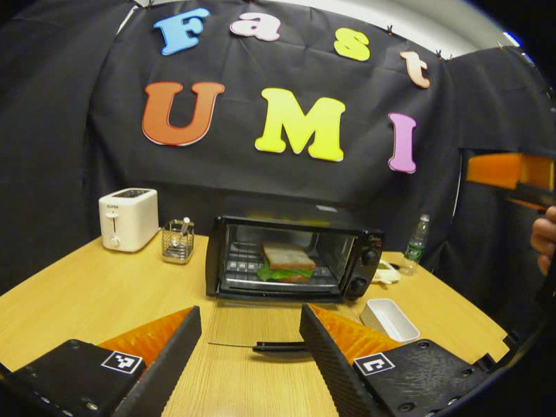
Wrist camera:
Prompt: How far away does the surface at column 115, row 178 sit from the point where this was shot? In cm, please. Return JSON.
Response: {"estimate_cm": 72.9}

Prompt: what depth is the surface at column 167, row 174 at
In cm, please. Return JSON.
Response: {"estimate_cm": 74.9}

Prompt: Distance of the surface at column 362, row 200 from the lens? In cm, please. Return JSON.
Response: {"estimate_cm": 87.6}

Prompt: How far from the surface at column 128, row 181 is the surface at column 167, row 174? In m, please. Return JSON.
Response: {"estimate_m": 0.171}

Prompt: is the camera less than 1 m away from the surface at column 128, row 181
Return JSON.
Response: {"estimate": true}

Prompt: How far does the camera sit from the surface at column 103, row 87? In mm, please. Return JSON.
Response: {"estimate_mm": 593}

